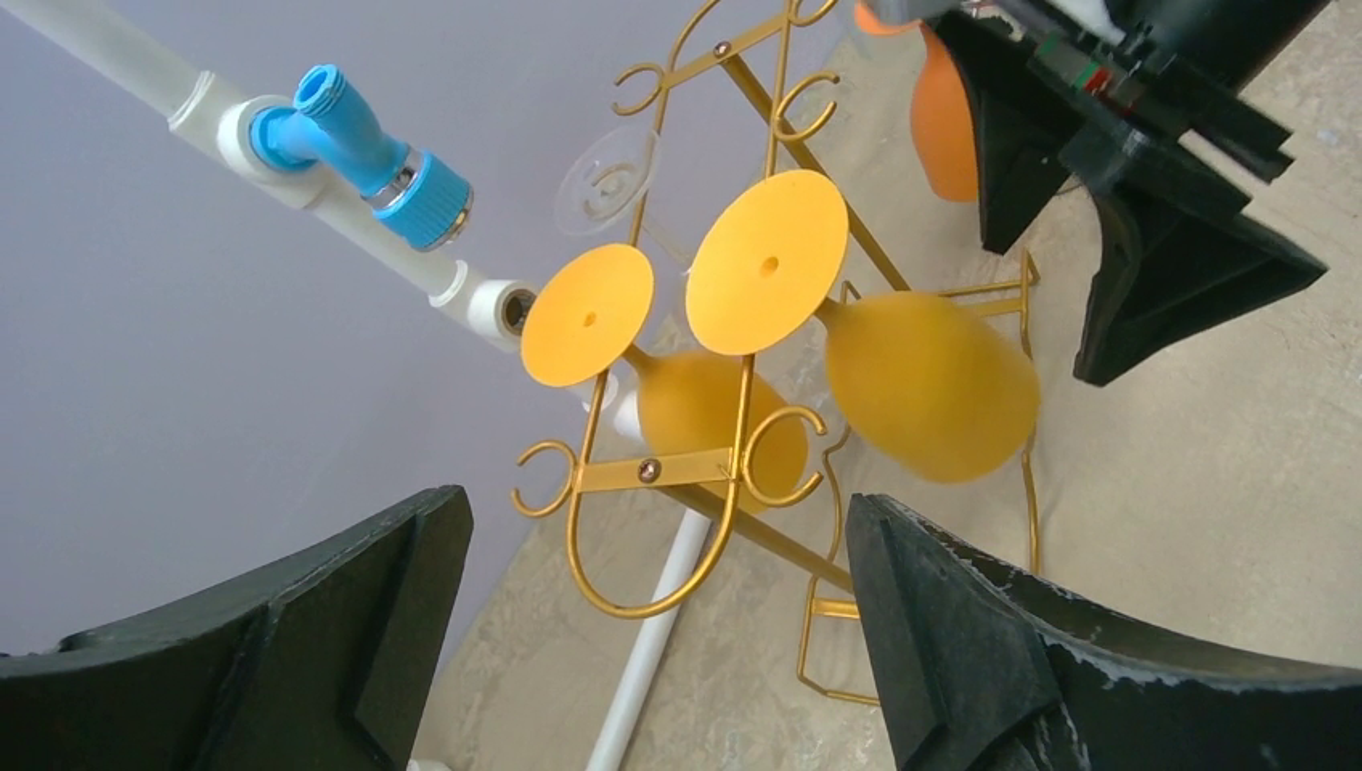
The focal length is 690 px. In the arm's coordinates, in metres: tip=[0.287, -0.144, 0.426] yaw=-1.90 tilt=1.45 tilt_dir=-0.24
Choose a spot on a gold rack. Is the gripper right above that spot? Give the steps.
Gold rack: at (673, 474)
Going straight down, the gripper lands at: (1043, 721)
Offset right in the image ≈ -0.051 m
Offset up in the image ≈ 0.053 m
Image right, in the arm's axes = (cos(yaw), sin(yaw)) = (cos(-1.90), sin(-1.90)) = (-0.323, -0.946)
Image up, in the arm's axes = (-sin(yaw), cos(yaw)) = (0.946, -0.323)
Move = offset right · image right + offset up · image up = -0.051 · (-0.323, -0.946) + 0.053 · (0.946, -0.323) = (0.067, 0.031) m
Goal = tip + move = (0.287, -0.144) + (0.067, 0.031) = (0.354, -0.113) m
Distance to move = √(0.067² + 0.031²) = 0.074 m
Lined up (within 0.02 m)? 0.074 ≥ 0.02, so no
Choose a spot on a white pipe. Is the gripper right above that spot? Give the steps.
White pipe: at (153, 81)
Going straight down, the gripper lands at: (1043, 721)
Offset right in the image ≈ -0.207 m
Offset up in the image ≈ 0.213 m
Image right, in the arm's axes = (cos(yaw), sin(yaw)) = (cos(-1.90), sin(-1.90)) = (-0.323, -0.946)
Image up, in the arm's axes = (-sin(yaw), cos(yaw)) = (0.946, -0.323)
Move = offset right · image right + offset up · image up = -0.207 · (-0.323, -0.946) + 0.213 · (0.946, -0.323) = (0.268, 0.127) m
Goal = tip + move = (0.287, -0.144) + (0.268, 0.127) = (0.555, -0.017) m
Distance to move = √(0.268² + 0.127²) = 0.297 m
Lined up (within 0.02 m)? 0.297 ≥ 0.02, so no
